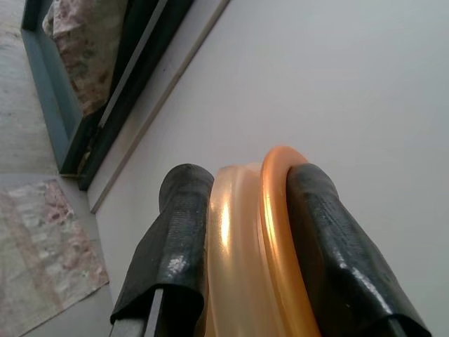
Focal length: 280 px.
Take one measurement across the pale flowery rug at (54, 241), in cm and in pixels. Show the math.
Actual size ≈ 41.3 cm
Edges: (54, 180), (54, 316)
Size in the image = 316 - 180 = 136 px
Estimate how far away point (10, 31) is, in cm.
124.5
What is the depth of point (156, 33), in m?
0.654
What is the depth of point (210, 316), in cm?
6.5
